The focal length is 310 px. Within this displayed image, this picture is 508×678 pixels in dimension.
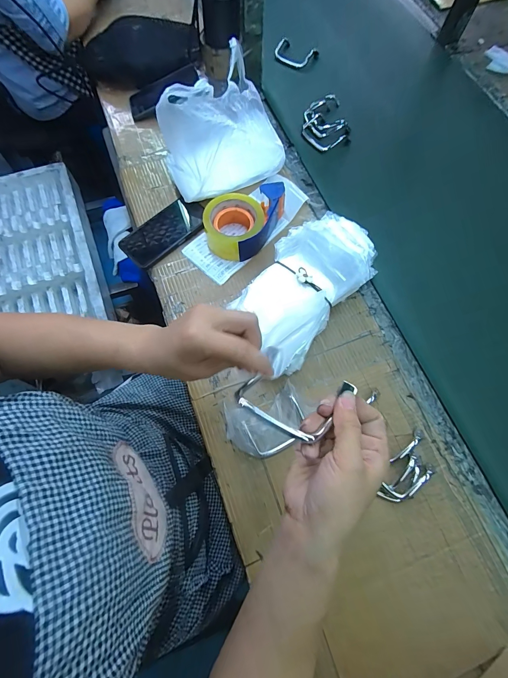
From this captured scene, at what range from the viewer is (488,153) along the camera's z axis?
71.2 cm

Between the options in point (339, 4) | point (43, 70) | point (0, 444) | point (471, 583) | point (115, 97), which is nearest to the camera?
point (0, 444)

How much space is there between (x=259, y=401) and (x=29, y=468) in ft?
0.98

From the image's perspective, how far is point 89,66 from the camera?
71.5 cm

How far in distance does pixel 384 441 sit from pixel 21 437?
0.958ft

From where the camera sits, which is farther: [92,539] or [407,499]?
[407,499]

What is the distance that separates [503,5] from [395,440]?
1217 mm

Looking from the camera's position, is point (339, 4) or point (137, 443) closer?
point (137, 443)

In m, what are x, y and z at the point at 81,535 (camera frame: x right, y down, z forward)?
(-0.123, 0.141, 0.226)

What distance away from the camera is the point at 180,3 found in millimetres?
847

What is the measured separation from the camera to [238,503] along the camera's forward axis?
0.43 metres

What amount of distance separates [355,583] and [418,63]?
3.702ft

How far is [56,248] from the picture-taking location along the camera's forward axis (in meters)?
0.81

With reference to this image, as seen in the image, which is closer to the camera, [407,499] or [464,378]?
[407,499]

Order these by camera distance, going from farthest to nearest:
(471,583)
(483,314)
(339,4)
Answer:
(339,4), (483,314), (471,583)

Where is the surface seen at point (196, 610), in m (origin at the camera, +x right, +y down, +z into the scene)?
(-0.082, 0.388, 0.450)

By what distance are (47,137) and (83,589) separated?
4.065ft

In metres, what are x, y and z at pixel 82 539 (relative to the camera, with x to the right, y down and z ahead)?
(-0.122, 0.143, 0.224)

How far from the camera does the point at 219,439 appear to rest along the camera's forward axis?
0.46 metres

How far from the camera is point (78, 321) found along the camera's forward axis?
345 millimetres

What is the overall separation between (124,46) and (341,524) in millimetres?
989

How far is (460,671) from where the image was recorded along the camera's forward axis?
1.200ft

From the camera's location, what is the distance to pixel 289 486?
10.37 inches
